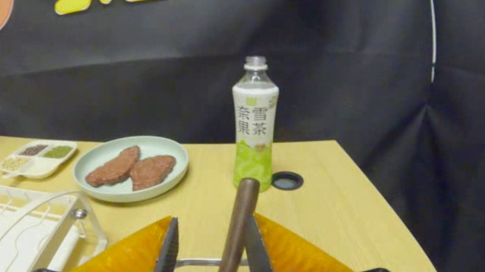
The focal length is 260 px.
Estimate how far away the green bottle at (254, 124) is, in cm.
32.7
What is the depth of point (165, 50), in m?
0.556
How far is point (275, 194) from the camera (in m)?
0.365
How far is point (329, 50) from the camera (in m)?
0.539
